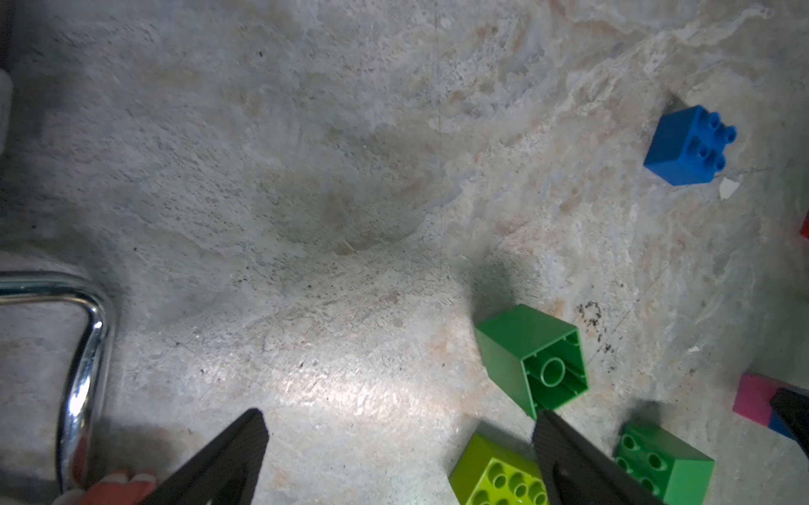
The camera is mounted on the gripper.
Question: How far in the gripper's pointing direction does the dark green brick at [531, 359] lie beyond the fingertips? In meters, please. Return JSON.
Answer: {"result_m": 0.037}

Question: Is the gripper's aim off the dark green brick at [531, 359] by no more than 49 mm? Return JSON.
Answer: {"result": false}

